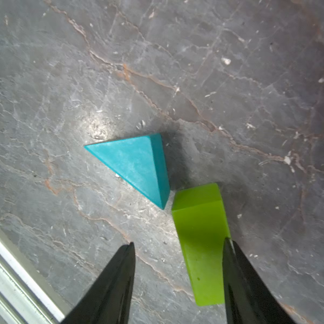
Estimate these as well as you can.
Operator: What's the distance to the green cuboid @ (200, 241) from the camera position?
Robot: 10.3 cm
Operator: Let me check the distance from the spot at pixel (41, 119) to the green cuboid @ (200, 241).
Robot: 14.0 cm
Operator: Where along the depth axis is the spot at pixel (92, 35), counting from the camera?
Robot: 12.5 cm
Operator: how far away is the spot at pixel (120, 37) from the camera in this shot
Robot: 12.2 cm
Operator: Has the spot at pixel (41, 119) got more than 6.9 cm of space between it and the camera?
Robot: yes
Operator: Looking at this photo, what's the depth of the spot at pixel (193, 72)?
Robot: 11.7 cm
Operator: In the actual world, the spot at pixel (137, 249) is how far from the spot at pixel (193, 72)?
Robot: 13.1 cm
